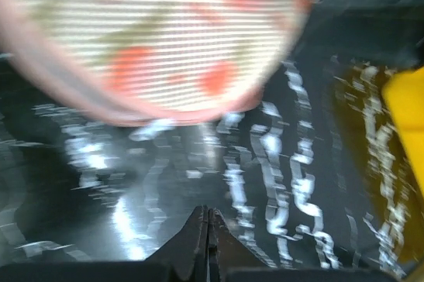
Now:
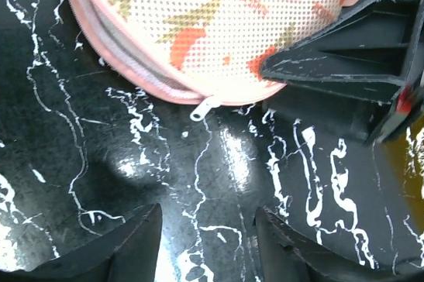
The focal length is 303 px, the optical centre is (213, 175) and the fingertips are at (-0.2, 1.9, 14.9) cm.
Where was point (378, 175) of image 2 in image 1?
[340, 176]
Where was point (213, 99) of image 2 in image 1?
[160, 121]
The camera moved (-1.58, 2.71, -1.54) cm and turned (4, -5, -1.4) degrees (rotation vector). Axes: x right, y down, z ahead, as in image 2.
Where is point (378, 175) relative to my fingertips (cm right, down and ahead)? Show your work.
In image 1: (340, 176)
Lens distortion: small
Without the rotation = (340, 176) rotated by (-4, 5, 1.4) degrees = (372, 201)
Disparity in y = 201 - 175 = 26 px
Pixels from centre = 201 - 175 = 26 px
Depth = (focal length * move down - pixels from centre * move ahead) / disparity = (303 * 2.71 - 26 * (-1.54)) / 26 = (821.13 - (-40.04)) / 26 = 861.17 / 26 = 33.1 cm
Right of the camera: about 18.2 cm
Down from the camera: about 0.0 cm
From the fingertips = (right, down, depth) - fingertips = (18.2, 0.0, 33.1) - (-0.2, 1.9, 14.9) = (18.4, -1.9, 18.2) cm
Would closing now pinch that exact spot? no
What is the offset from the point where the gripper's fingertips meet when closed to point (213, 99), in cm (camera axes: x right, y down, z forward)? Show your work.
In image 1: (160, 121)
Lens distortion: small
Without the rotation = (160, 121) rotated by (-4, 5, 1.4) degrees = (188, 142)
Disparity in y = 142 - 99 = 43 px
Pixels from centre = 142 - 175 = -33 px
Depth = (focal length * move down - pixels from centre * move ahead) / disparity = (303 * 2.71 - (-33) * (-1.54)) / 43 = (821.13 - 50.82) / 43 = 770.31 / 43 = 17.9 cm
Right of the camera = (x - centre x) * depth / focal length = (213 - 213) * 17.9 / 303 = 0.0 cm
Down from the camera = (y - centre y) * depth / focal length = (99 - 175) * 17.9 / 303 = -4.5 cm
From the fingertips = (right, down, depth) - fingertips = (0.0, -4.5, 17.9) - (-0.2, 1.9, 14.9) = (0.2, -6.4, 3.0) cm
Would closing now pinch that exact spot? no
